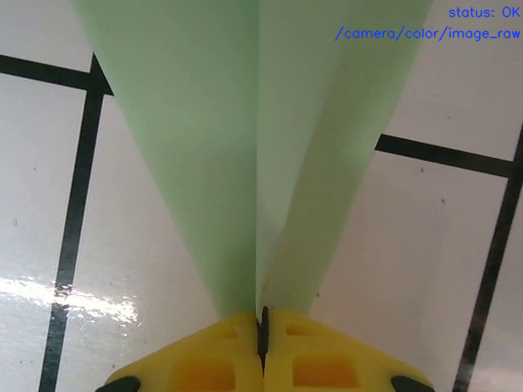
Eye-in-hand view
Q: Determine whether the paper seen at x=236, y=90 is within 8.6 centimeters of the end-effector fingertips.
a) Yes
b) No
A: a) Yes
